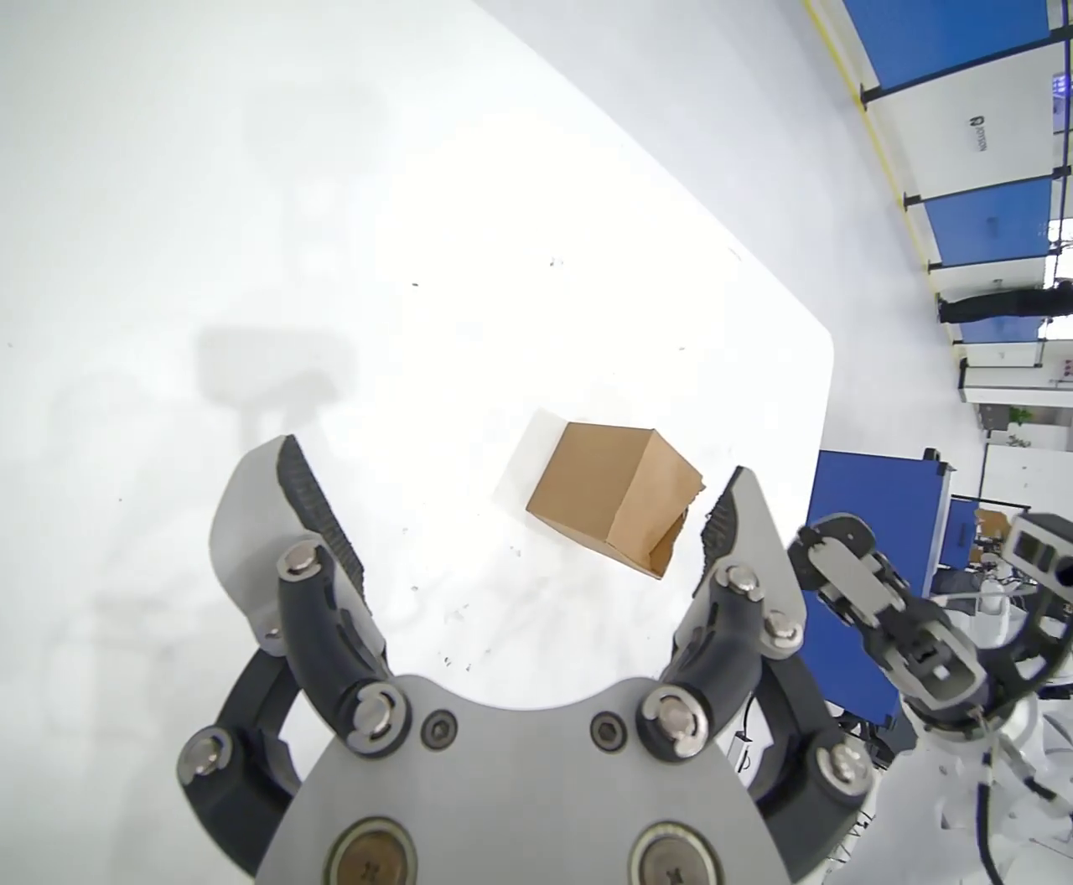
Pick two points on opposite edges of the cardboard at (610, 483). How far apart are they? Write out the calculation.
Actual size: about 10.3 cm
Opposite edges: (551, 457), (684, 517)
Size in pixels = sqrt((684 - 551)^2 + (517 - 457)^2) = 146 px
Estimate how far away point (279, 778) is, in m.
0.069
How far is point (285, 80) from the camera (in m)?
0.180
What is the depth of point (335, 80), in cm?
19.3
